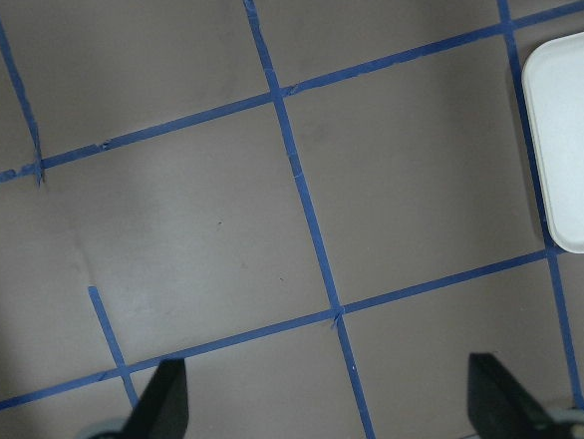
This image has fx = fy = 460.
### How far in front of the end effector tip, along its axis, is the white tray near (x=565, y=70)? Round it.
Something like 0.32 meters.

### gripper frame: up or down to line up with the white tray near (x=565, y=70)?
Move the gripper up.

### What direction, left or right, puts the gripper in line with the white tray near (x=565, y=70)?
Going by the photo, right.

